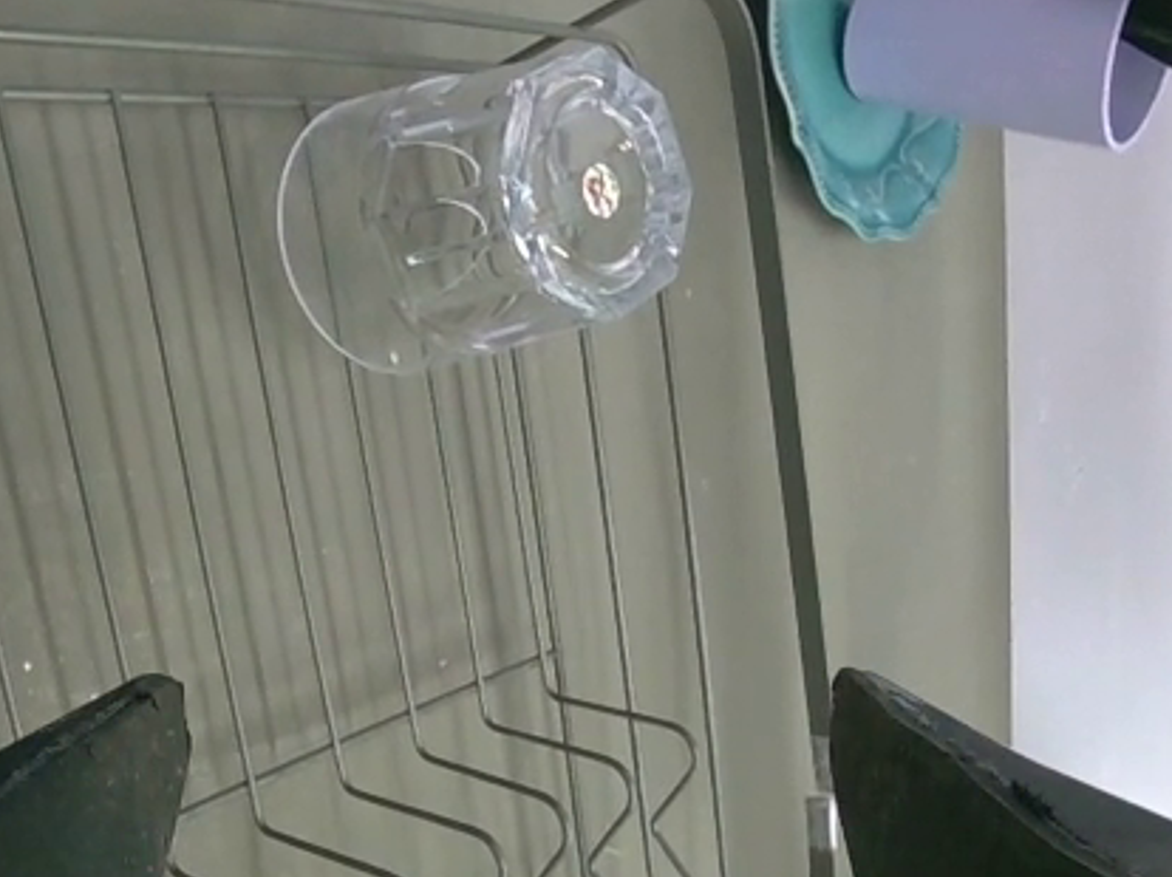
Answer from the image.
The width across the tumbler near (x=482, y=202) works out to 7.2 cm.
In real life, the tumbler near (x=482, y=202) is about 11.8 cm long.
